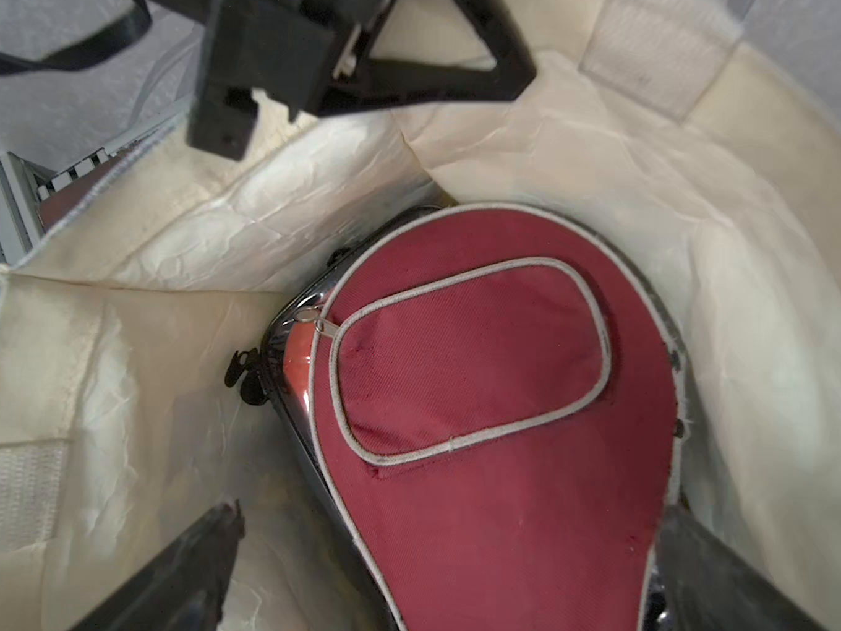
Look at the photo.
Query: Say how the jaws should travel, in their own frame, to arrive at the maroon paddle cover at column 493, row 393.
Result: Right by 25 millimetres, then down by 56 millimetres, then forward by 109 millimetres
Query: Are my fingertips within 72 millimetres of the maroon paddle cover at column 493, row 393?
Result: No
